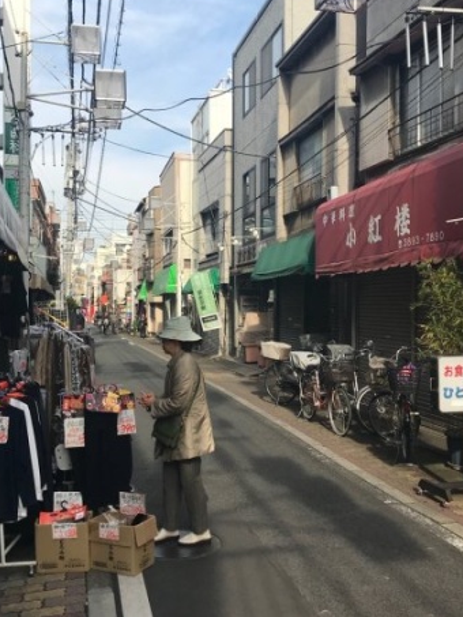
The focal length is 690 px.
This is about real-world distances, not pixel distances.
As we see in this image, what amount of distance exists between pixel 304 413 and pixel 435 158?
527cm

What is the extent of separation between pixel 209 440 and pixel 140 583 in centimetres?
128

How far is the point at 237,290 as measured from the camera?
2664 cm

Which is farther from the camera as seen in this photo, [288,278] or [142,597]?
[288,278]

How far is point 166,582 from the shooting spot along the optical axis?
4.96 meters

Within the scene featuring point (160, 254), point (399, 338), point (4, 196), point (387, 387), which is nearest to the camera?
point (4, 196)

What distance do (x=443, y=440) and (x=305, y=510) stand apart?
4.27 metres

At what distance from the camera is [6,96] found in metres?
19.9

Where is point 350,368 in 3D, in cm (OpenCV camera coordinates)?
(201, 101, 1163)

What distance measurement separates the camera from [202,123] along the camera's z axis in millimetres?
35787

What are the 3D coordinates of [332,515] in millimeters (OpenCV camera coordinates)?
(982, 2006, 6678)

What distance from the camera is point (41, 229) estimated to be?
41.4 meters

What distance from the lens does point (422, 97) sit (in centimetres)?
1196

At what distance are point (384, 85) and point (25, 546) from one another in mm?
10802

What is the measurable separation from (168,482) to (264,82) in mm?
18687

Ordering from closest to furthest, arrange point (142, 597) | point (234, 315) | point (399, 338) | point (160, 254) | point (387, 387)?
point (142, 597) → point (387, 387) → point (399, 338) → point (234, 315) → point (160, 254)

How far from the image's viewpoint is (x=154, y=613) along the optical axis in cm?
445

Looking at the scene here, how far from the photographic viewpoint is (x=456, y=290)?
7.96 metres

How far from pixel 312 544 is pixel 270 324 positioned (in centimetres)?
1792

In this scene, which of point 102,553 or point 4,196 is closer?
point 102,553

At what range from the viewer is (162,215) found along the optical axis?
4856cm

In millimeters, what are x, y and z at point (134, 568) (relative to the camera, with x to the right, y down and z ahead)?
(-712, 1901, 5001)

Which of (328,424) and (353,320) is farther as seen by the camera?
(353,320)
